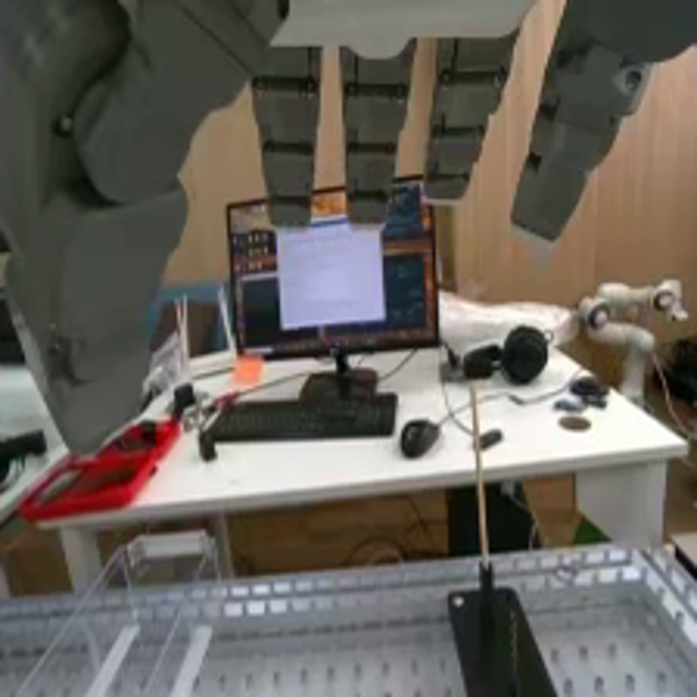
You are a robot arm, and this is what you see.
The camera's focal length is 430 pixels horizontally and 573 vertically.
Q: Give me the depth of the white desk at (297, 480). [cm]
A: 78.3
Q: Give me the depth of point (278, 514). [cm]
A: 211.7
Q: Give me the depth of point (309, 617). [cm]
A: 43.2
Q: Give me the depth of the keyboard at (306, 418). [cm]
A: 96.8
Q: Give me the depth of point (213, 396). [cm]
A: 119.1
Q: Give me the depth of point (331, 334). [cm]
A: 109.2
